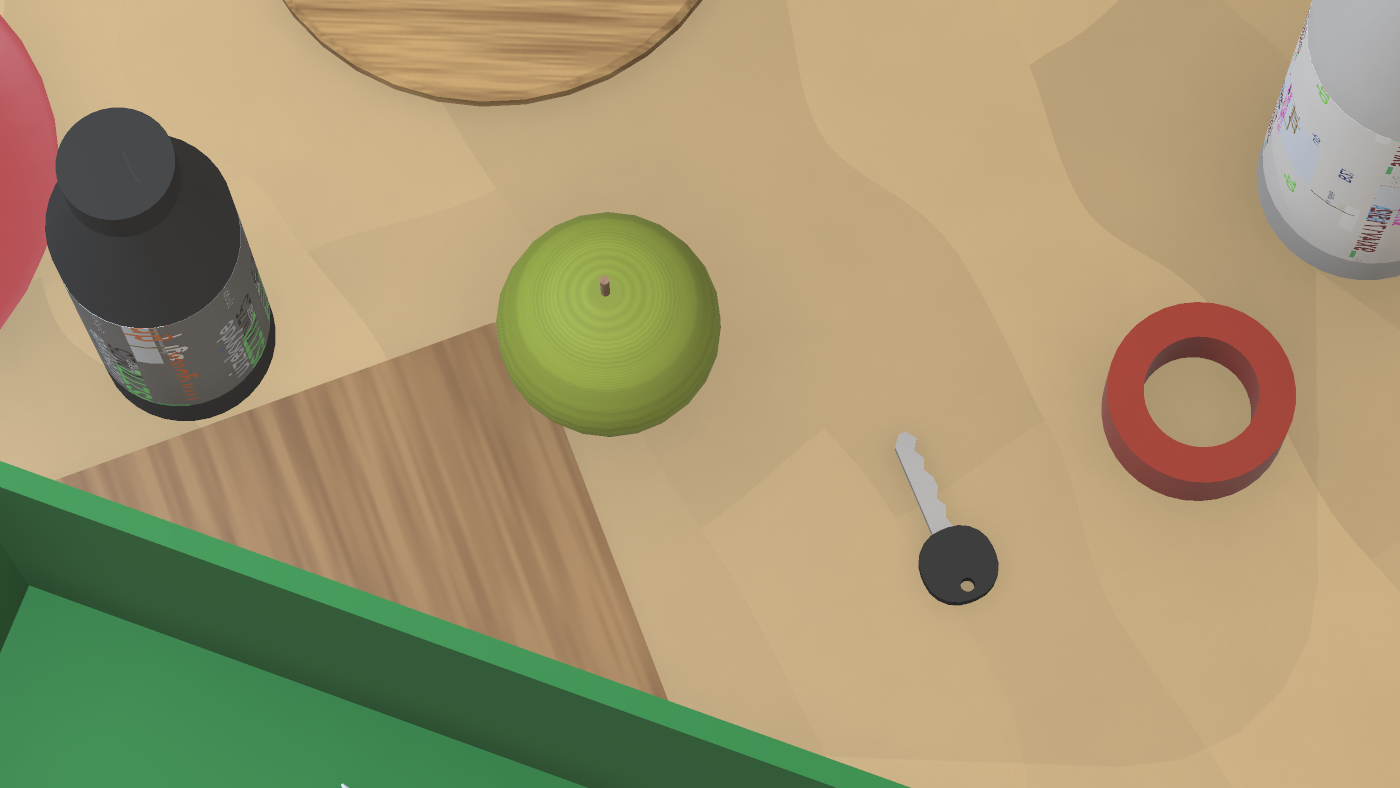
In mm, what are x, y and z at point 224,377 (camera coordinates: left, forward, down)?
(131, 1128, -5)

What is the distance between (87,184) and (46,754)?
0.183 meters

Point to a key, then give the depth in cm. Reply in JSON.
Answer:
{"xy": [946, 541], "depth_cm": 113.7}

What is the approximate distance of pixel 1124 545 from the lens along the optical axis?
1140mm

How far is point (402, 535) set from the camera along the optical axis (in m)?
1.142

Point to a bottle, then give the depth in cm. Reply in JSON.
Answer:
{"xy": [158, 267], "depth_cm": 104.7}

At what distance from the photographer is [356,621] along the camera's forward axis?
3.344 feet

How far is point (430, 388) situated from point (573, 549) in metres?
0.062

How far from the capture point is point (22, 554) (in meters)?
1.096

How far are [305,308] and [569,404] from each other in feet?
0.317

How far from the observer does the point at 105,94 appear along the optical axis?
1.182 meters

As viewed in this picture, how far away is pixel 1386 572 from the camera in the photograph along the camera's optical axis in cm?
113.7

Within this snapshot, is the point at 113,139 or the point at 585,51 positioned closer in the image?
the point at 113,139

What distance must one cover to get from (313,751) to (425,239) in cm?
15.2

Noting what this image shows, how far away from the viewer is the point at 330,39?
3.866ft

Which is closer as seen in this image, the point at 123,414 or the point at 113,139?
the point at 113,139

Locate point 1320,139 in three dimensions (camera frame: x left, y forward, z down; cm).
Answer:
(-16.5, 108.7, -6.8)

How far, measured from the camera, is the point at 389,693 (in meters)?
1.093
